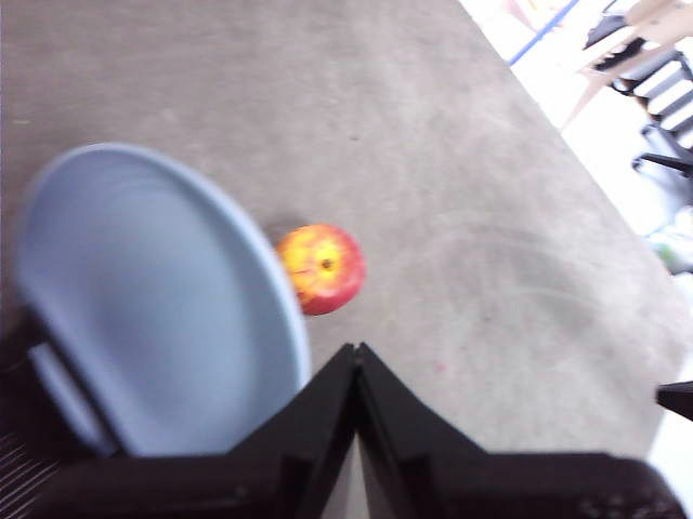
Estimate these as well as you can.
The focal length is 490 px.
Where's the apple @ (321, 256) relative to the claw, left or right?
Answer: Hmm, left.
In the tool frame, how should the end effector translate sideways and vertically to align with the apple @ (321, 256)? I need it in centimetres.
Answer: Move 2.8cm to the left and 6.3cm down.
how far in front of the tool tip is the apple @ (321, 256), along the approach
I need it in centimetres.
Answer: Close to 26.2cm.
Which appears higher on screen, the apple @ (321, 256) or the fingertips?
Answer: In the 2D image, the apple @ (321, 256) appears higher than the fingertips.
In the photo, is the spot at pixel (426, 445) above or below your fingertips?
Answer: In the photo, the spot at pixel (426, 445) is below the fingertips.
